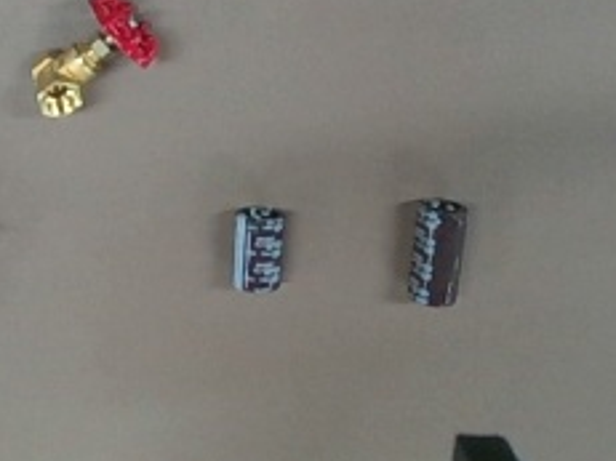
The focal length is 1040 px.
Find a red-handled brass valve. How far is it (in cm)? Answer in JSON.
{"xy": [62, 70], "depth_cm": 59.6}
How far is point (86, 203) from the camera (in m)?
0.640
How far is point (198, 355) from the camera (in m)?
0.660
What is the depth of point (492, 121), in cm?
64.4
